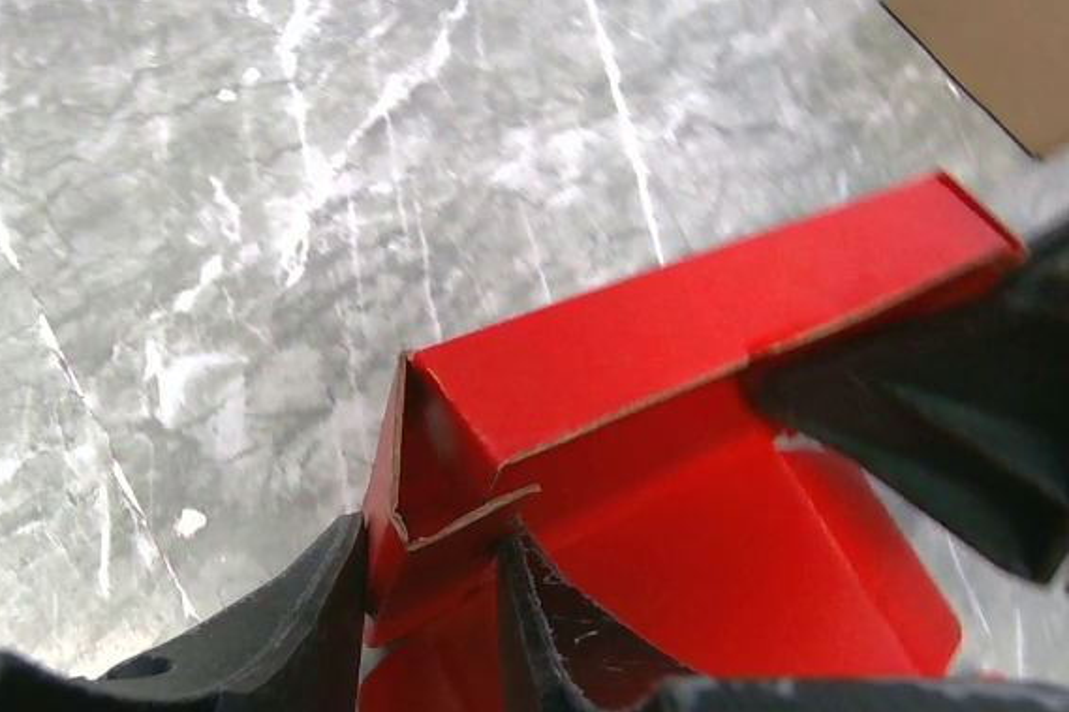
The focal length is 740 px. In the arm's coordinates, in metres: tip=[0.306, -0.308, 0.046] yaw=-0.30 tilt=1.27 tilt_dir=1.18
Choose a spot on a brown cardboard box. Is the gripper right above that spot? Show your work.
Brown cardboard box: at (1000, 40)
Going straight down, the gripper lands at: (436, 535)
Offset right in the image ~ 0.213 m
Offset up in the image ~ 0.208 m
Image right, in the arm's axes = (cos(yaw), sin(yaw)) = (cos(-0.30), sin(-0.30)) = (0.955, -0.296)
Image up, in the arm's axes = (-sin(yaw), cos(yaw)) = (0.296, 0.955)
Move = offset right * image right + offset up * image up = 0.213 * (0.955, -0.296) + 0.208 * (0.296, 0.955) = (0.265, 0.136) m
Goal = tip + move = (0.306, -0.308) + (0.265, 0.136) = (0.571, -0.172) m
Distance to move = sqrt(0.265**2 + 0.136**2) = 0.298 m
Lined up (within 0.02 m)? 0.298 >= 0.02, so no
